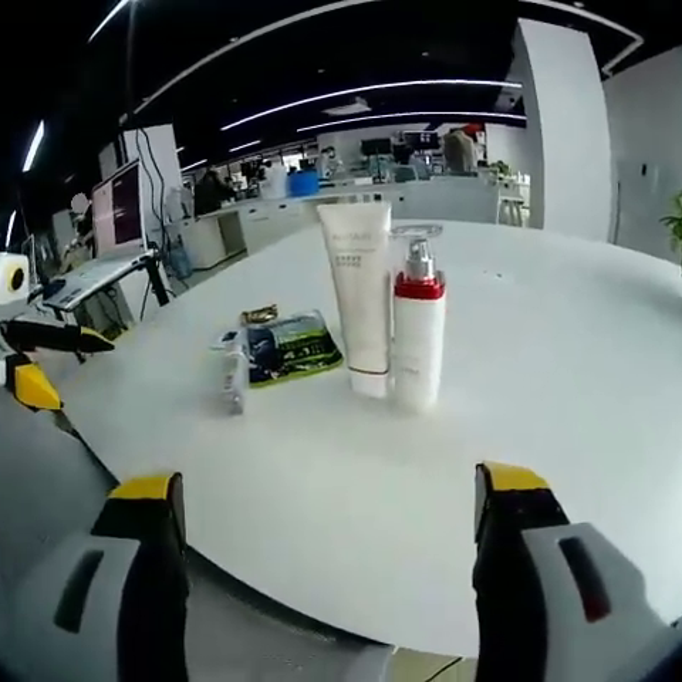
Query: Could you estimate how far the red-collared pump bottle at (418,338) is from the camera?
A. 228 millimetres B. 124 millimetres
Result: A
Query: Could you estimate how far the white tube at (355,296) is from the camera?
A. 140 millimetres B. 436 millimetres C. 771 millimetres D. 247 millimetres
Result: D
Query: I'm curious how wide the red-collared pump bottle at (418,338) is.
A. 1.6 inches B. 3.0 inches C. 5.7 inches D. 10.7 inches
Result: A
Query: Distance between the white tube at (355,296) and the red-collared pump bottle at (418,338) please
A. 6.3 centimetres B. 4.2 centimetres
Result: A
